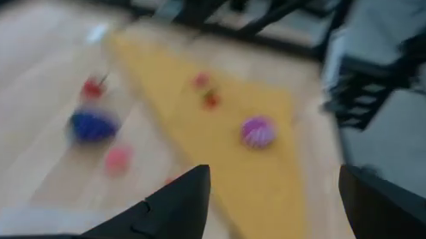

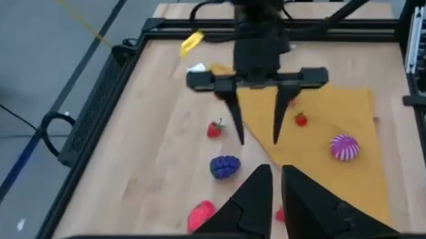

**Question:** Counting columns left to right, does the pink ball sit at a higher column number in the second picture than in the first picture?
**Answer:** yes

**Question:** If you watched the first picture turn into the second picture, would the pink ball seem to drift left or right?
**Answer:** right

